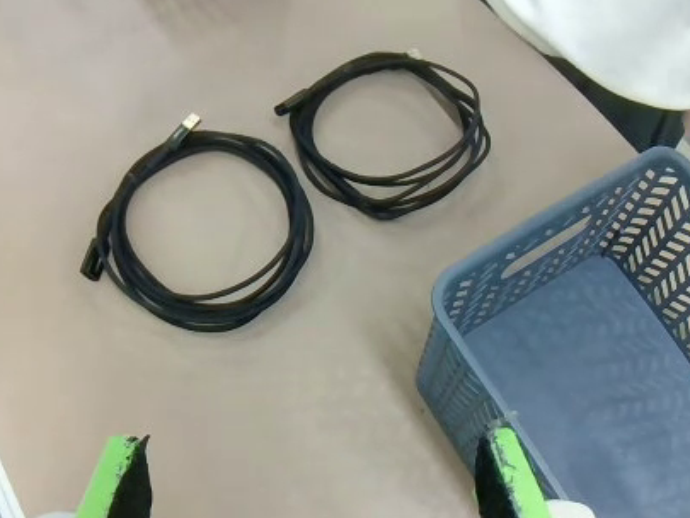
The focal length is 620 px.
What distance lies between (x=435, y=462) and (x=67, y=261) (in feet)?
1.03

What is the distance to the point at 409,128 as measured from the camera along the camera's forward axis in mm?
532

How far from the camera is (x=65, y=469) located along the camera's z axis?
1.232 ft

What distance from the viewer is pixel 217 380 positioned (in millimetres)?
415

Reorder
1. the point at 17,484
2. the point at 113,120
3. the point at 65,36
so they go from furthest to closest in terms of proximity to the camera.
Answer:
the point at 65,36 > the point at 113,120 > the point at 17,484

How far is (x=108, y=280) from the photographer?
445mm

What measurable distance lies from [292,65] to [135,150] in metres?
0.17

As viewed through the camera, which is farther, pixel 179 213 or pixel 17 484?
pixel 179 213

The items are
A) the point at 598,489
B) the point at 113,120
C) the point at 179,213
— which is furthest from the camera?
the point at 113,120

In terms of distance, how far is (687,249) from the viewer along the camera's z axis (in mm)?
402

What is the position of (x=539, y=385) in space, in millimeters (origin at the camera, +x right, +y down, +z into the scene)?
(141, 91, 425)

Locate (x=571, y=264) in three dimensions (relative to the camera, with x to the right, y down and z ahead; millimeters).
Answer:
(180, 4, 467)

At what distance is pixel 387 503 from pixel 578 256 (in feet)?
0.76

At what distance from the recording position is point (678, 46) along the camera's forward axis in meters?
0.50

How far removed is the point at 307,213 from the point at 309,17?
0.25 m

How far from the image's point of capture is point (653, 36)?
1.645 ft

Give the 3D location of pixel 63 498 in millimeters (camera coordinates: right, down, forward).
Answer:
(-189, 163, 366)

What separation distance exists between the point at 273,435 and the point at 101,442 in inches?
4.72

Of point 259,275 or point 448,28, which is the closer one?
point 259,275

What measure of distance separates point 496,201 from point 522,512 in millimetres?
419

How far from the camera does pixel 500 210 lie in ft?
1.63

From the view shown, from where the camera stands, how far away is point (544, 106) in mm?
559
